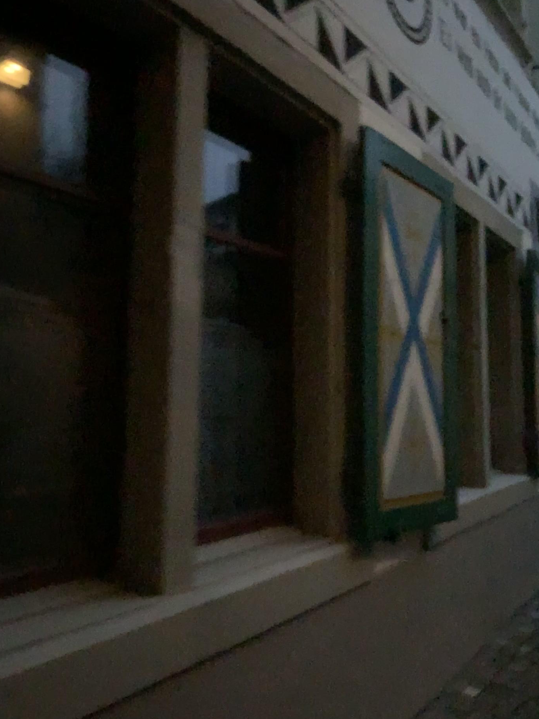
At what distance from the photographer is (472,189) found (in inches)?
144

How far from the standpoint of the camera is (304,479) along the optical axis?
7.55 feet

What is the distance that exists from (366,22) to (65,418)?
79.2 inches

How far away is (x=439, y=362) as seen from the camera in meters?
2.91

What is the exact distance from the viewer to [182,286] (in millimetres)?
1667

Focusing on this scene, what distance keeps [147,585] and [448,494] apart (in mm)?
1608

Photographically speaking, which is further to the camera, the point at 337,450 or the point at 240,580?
the point at 337,450

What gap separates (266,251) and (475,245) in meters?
1.86

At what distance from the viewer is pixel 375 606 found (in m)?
2.43

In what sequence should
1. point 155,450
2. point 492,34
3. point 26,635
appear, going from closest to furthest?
point 26,635 < point 155,450 < point 492,34

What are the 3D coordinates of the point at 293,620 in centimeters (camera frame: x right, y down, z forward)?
(7, 81, 198)

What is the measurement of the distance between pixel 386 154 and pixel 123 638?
196 centimetres

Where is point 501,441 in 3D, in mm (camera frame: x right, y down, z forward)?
(1560, 553, 4270)

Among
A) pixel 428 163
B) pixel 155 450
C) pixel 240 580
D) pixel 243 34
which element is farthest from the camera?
pixel 428 163

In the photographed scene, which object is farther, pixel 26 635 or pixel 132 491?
pixel 132 491

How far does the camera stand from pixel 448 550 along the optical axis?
3.08 m

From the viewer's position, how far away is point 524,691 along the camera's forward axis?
2.90 m

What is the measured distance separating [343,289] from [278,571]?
1025mm

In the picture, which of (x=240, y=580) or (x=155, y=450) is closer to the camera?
(x=155, y=450)

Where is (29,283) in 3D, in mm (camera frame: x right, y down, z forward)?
(-593, -188, 1564)

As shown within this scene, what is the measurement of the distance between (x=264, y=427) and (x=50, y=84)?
4.52 feet

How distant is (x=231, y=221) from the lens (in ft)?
8.84

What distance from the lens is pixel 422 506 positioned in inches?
102
